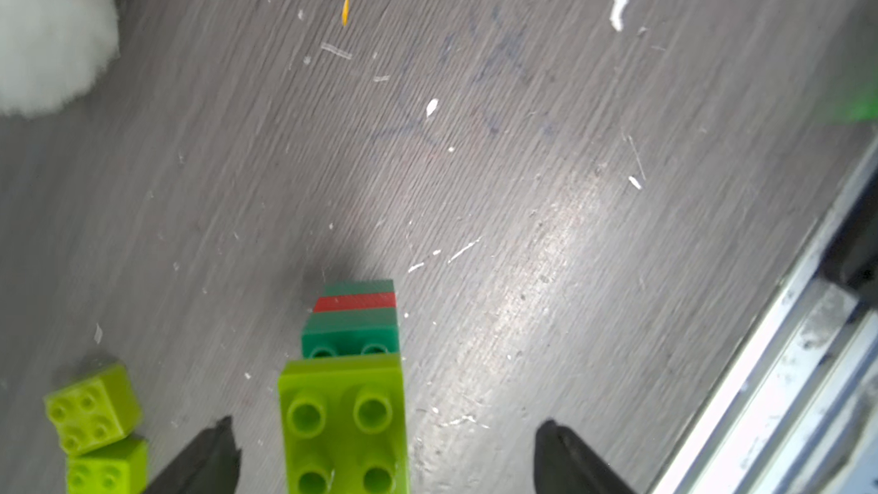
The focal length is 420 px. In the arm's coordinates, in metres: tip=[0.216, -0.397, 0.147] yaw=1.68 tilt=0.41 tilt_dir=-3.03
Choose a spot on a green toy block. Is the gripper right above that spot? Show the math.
Green toy block: pixel (348, 479)
Going straight down, the gripper lands at: (377, 437)
Offset right in the picture ≈ -0.007 m
Offset up in the picture ≈ -0.010 m
Picture right, in the arm's axes = (cos(yaw), sin(yaw)) = (cos(1.68), sin(1.68)) = (-0.109, 0.994)
Picture up, in the arm's axes = (-sin(yaw), cos(yaw)) = (-0.994, -0.109)
Move = offset right * picture right + offset up * picture up = -0.007 * (-0.109, 0.994) + (-0.010) * (-0.994, -0.109) = (0.011, -0.006) m
Goal = tip + move = (0.216, -0.397) + (0.011, -0.006) = (0.227, -0.403) m
Length of the move = sqrt(0.011^2 + (-0.006)^2) = 0.013 m
Lined up (within 0.02 m)? 0.013 < 0.02, so yes
